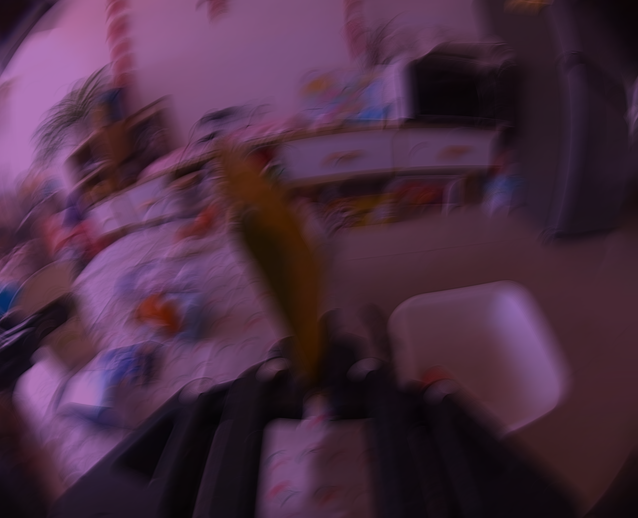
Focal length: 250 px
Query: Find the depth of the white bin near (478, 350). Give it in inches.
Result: It's roughly 14.9 in from the lens.
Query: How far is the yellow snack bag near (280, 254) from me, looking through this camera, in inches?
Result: Depth: 2.6 in.
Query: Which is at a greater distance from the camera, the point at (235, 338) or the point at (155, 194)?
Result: The point at (155, 194), by depth.
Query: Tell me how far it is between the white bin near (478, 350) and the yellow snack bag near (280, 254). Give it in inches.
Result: ~18.9 in
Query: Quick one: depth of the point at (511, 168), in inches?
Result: Around 34.5 in.
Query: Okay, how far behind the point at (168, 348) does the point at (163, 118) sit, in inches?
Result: Something like 28.9 in.
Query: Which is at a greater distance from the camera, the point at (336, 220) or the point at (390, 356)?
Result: That's the point at (336, 220).
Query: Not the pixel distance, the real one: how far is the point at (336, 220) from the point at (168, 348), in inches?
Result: Somewhere around 32.8 in.
